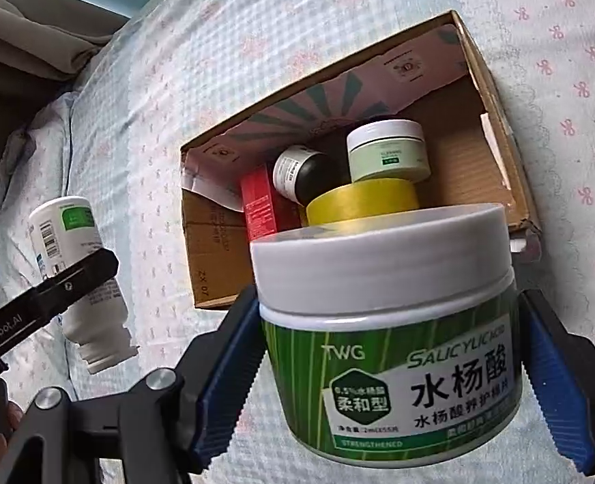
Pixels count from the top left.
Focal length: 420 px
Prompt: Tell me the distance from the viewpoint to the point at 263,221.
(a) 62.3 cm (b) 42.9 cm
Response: (b) 42.9 cm

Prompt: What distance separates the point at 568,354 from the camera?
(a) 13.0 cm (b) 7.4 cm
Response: (b) 7.4 cm

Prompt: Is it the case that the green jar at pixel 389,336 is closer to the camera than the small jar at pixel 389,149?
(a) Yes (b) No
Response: (a) Yes

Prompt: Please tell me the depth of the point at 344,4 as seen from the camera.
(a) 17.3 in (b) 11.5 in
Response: (a) 17.3 in

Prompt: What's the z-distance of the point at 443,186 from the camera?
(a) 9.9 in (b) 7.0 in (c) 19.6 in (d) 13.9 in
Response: (d) 13.9 in

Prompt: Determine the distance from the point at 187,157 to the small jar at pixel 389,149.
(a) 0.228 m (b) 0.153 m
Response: (a) 0.228 m

